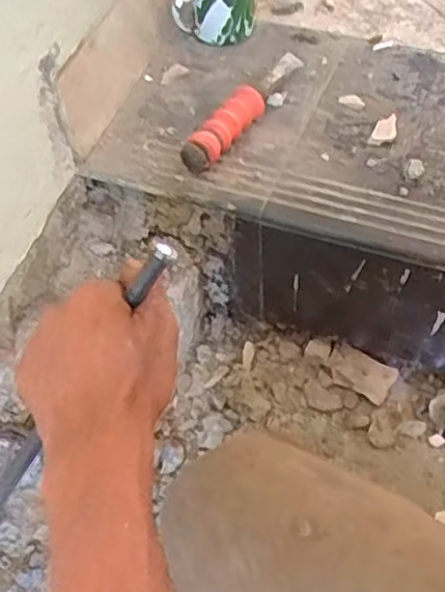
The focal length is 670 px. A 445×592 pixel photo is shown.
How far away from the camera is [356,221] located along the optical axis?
58.3 centimetres

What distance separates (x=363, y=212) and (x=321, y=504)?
0.267 meters

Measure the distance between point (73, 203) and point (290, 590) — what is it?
40.6 centimetres

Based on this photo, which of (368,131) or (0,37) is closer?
(0,37)

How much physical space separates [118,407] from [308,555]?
0.166 meters

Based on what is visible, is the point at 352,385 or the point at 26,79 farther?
the point at 352,385

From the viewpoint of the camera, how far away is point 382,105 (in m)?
0.678

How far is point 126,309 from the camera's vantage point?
1.235 ft

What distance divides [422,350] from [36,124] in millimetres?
410

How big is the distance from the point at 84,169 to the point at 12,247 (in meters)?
0.125

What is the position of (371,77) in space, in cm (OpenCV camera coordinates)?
(15.9, -23.2, 71.1)

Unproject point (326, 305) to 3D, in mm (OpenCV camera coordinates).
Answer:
(102, 9, 652)

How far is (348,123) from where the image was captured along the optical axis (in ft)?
2.170

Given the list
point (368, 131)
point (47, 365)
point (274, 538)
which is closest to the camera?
point (47, 365)

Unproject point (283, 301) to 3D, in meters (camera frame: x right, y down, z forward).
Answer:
(0.062, 0.005, 0.672)

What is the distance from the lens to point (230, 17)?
0.725m

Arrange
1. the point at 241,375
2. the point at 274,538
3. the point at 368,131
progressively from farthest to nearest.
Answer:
the point at 241,375 → the point at 368,131 → the point at 274,538

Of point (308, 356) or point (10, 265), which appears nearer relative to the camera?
point (10, 265)

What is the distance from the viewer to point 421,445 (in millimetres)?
668

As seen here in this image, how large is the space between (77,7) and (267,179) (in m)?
0.218

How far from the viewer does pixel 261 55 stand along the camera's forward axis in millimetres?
745

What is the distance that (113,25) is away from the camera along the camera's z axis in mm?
653

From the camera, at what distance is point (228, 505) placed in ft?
1.473
